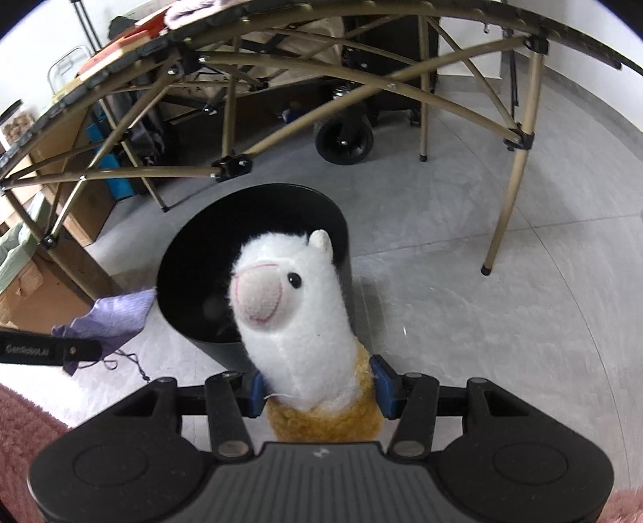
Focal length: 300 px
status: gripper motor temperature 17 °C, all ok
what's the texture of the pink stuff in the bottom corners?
fluffy and shaggy

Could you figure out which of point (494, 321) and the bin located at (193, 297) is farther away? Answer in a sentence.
Point (494, 321) is the farther one.

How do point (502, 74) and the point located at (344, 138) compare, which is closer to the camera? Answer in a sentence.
The point located at (344, 138) is nearer.

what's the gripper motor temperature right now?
the gripper motor is at 17 °c.

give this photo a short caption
gripper holding a plush toy near a black bin

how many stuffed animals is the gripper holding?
just one

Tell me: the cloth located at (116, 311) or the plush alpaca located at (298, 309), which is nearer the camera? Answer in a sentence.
It looks like the plush alpaca is nearer.

